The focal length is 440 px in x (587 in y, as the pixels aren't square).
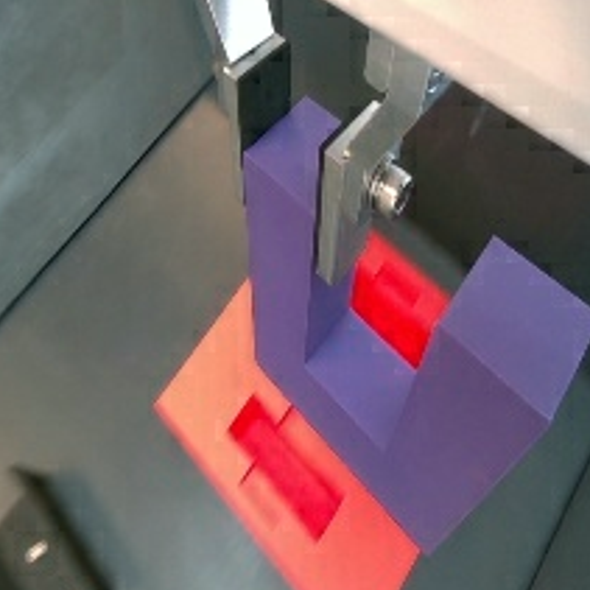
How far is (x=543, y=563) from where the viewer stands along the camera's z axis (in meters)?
0.38

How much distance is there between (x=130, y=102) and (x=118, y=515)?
361mm

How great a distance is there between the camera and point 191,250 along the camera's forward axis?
1.640ft

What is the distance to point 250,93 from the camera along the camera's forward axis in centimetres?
12.9

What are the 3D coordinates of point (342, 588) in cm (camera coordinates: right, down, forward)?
(3.7, 17.1, 33.5)

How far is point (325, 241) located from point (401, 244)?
14.95 inches

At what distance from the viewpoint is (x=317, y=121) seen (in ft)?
0.47

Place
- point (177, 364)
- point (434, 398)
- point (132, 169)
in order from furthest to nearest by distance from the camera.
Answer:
1. point (132, 169)
2. point (177, 364)
3. point (434, 398)

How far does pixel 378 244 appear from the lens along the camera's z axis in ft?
1.41

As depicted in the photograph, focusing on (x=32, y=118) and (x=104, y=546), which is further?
(x=32, y=118)

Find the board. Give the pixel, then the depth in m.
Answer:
(233, 398), 0.387 m

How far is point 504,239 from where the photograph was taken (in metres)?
0.43

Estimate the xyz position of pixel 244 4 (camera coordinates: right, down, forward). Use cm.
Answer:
(-1.4, -6.1, 12.3)

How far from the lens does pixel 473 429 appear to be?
4.64 inches

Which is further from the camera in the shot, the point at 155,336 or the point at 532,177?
the point at 155,336

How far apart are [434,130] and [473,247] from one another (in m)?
0.10

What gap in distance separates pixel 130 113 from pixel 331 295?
457mm

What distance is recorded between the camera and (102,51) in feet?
1.67
